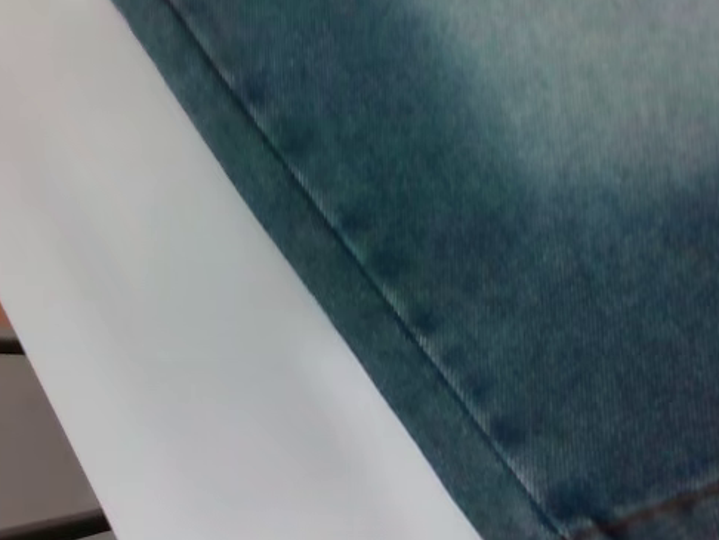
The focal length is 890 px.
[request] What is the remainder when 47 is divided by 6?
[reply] The remainder is 5, since 6 times 7 is 42.
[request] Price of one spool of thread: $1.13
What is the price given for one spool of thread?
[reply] One spool of thread costs $1.13.
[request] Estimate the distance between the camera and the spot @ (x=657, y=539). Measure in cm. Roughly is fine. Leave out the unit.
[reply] 21
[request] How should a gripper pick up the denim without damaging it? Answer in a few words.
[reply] Pinch a fold gently, then lift slowly.
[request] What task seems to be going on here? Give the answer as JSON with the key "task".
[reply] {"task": "probably handling or folding a piece of clothing"}
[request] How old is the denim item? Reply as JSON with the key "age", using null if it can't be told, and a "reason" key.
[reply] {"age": null, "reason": "The photo can't show how old the denim is."}
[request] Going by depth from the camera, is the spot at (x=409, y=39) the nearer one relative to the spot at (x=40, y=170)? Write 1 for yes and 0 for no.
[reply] 1
